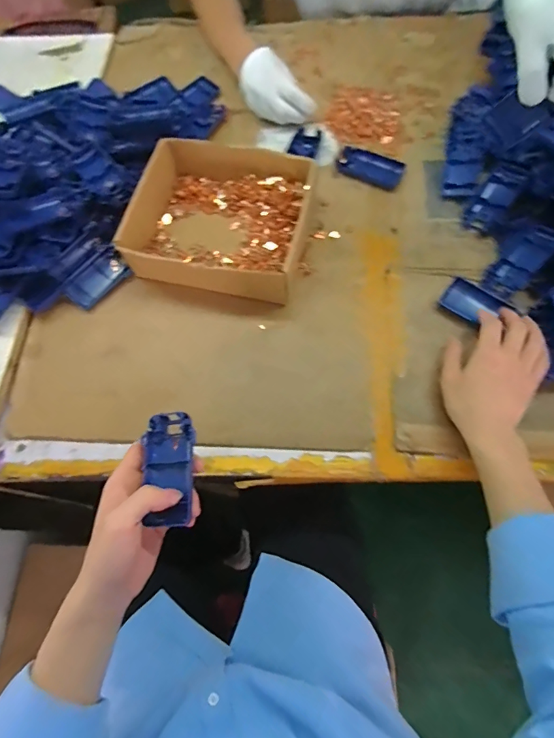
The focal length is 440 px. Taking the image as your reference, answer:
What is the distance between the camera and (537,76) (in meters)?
0.374

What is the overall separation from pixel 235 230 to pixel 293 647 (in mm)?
532

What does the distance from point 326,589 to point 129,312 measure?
16.91 inches

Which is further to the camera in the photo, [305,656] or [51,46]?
[51,46]

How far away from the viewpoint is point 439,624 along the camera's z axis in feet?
3.265

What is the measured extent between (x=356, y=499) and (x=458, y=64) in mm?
1009

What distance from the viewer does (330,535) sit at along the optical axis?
1.229m

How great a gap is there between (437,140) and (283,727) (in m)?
0.725

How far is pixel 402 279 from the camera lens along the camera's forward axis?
0.546 metres

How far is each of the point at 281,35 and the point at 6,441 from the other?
0.765m

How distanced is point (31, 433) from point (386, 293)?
0.466 metres

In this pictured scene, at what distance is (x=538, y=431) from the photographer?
47.7 cm

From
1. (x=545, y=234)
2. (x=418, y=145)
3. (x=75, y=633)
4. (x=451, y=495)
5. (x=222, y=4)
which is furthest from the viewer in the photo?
(x=451, y=495)

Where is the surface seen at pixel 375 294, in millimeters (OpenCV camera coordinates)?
(122, -92, 545)

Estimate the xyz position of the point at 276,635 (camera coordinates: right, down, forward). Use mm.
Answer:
(-1, 323, 530)

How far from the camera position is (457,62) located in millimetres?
692

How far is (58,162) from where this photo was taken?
595 millimetres

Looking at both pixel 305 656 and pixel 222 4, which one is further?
pixel 222 4

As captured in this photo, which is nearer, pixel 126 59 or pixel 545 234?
pixel 545 234

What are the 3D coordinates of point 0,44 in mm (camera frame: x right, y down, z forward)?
(-496, -582, 786)

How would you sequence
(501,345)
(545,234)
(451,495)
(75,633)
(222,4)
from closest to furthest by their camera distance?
(75,633)
(501,345)
(545,234)
(222,4)
(451,495)

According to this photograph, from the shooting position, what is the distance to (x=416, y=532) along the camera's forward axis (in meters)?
1.131

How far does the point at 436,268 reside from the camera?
0.552m
